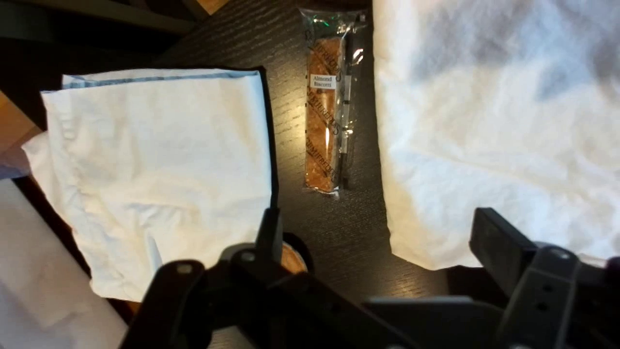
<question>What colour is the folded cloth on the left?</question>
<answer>It is white, with a bluish line along its top edge.</answer>
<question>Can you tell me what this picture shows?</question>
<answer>A packaged almond biscotti lies on a dark surface between pieces of cloth, with black gripper parts at the bottom of the view.</answer>
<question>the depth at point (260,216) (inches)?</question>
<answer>13.9 inches</answer>
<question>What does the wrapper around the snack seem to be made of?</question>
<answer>It seems to be made of clear plastic.</answer>
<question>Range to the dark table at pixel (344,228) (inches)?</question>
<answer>14.1 inches</answer>
